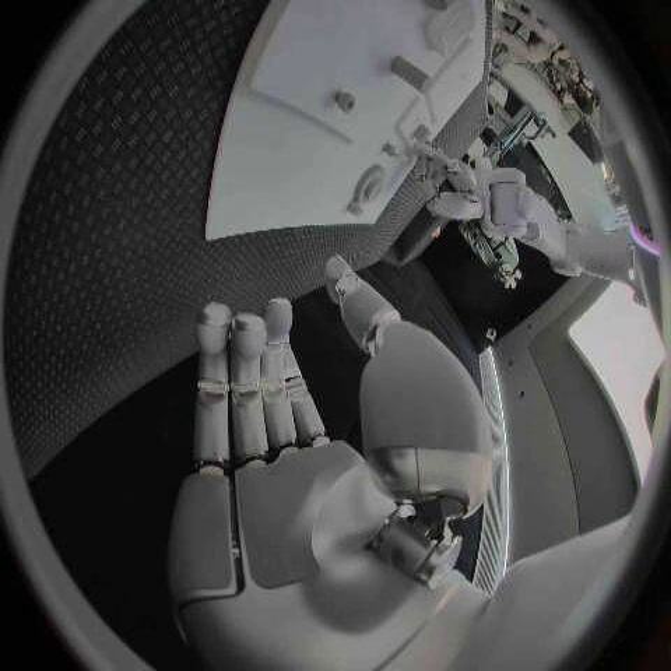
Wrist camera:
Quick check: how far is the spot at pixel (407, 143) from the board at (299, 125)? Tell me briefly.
Approximately 21.9cm.
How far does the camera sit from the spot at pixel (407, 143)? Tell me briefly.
Depth: 23.4cm.
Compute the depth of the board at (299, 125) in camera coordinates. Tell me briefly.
The camera is 12.3cm from the board at (299, 125).
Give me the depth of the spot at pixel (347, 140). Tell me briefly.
Maybe 16.9cm.
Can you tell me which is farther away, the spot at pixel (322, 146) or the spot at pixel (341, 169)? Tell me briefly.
That would be the spot at pixel (341, 169).
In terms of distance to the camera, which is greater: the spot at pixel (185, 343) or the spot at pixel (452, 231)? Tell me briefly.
The spot at pixel (452, 231), I'd say.
